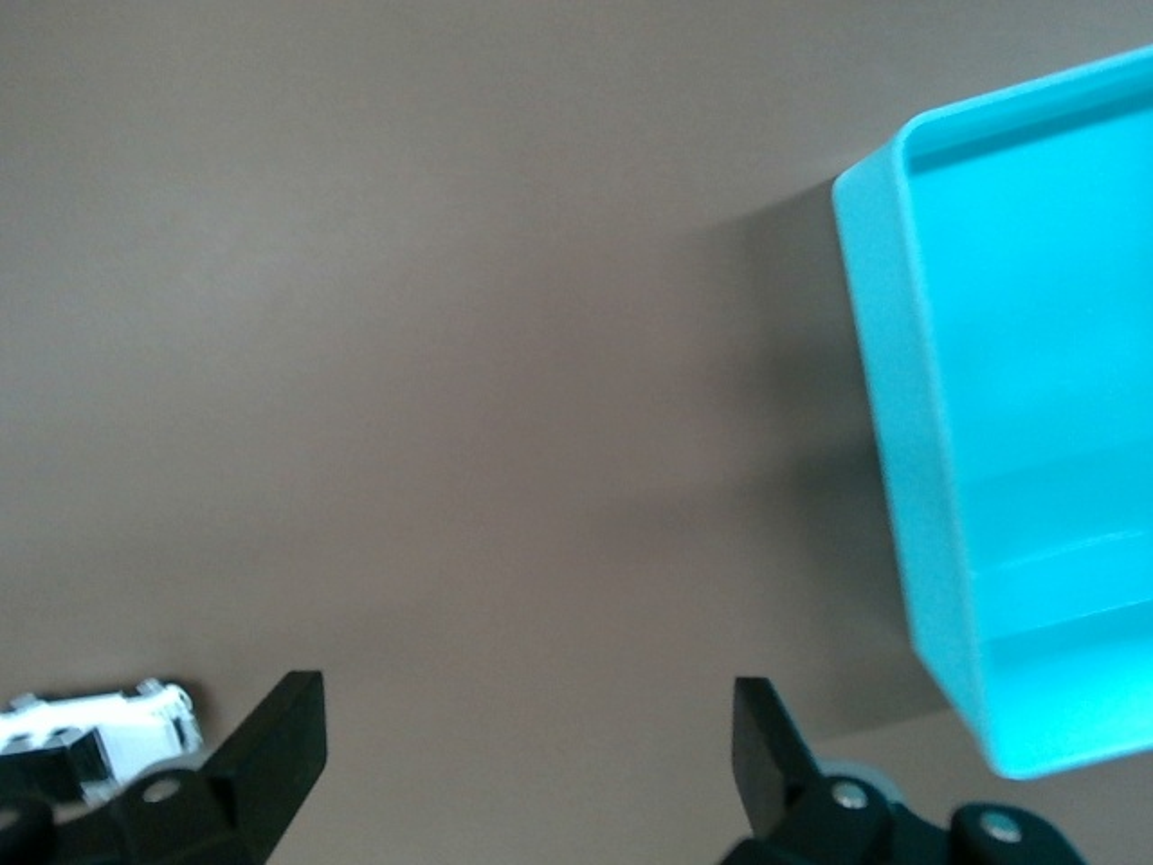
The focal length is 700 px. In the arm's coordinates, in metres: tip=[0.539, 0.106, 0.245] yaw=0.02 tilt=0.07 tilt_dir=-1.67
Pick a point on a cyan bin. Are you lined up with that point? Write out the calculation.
Cyan bin: at (995, 226)
Spot straight below the gripper: (561, 457)
Offset right in the image ≈ 0.244 m
Offset up in the image ≈ 0.128 m
Image right, in the arm's axes = (cos(yaw), sin(yaw)) = (cos(0.02), sin(0.02)) = (1.000, 0.020)
Image up, in the arm's axes = (-sin(yaw), cos(yaw)) = (-0.020, 1.000)
Move = offset right × image right + offset up × image up = 0.244 × (1.000, 0.020) + 0.128 × (-0.020, 1.000) = (0.241, 0.133) m
New position = tip + move = (0.539, 0.106) + (0.241, 0.133) = (0.780, 0.239) m
Length of the move = √(0.241² + 0.133²) = 0.275 m
Lined up (within 0.02 m)? 0.275 ≥ 0.02, so no
